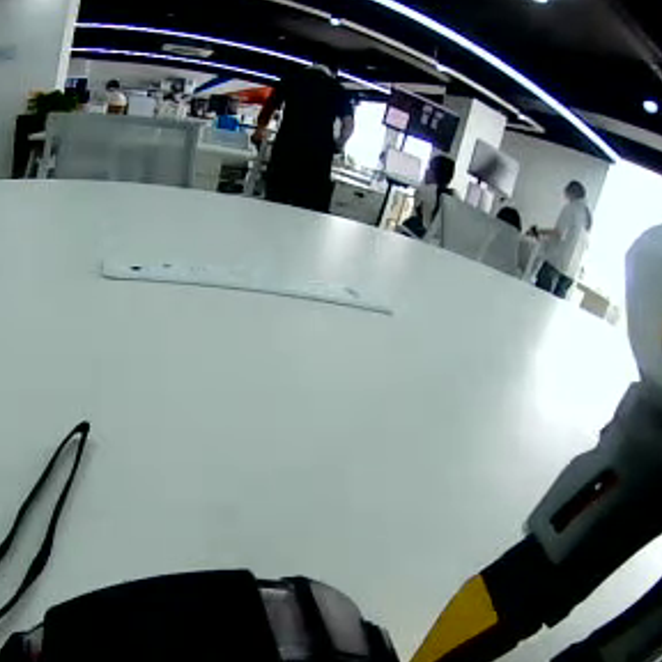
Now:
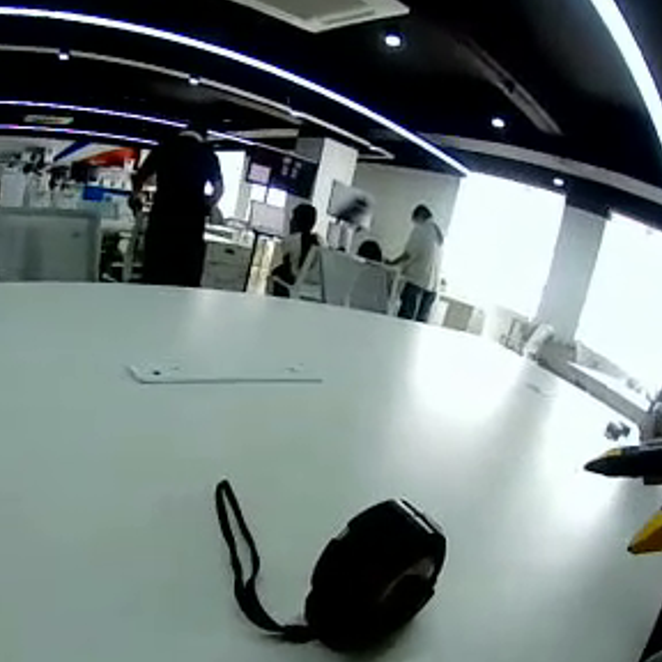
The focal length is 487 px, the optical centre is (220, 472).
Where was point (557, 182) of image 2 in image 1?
out of view
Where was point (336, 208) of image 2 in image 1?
[476, 165]
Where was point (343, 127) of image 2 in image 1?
[491, 89]
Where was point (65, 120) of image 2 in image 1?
[205, 52]
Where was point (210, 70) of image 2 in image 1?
[350, 11]
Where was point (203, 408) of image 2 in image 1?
[173, 314]
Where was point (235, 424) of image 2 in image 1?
[207, 340]
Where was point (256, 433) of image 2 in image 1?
[231, 357]
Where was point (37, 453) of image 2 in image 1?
out of view
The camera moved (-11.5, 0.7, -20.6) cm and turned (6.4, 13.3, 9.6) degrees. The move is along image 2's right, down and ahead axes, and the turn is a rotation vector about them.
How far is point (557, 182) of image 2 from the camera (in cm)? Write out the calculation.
In image 1: out of view, so can't triangulate
Estimated depth: about 384.4 cm
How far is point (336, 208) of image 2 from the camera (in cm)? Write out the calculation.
In image 1: (476, 165)
Lens distortion: too large to triangulate
Estimated depth: about 392.0 cm
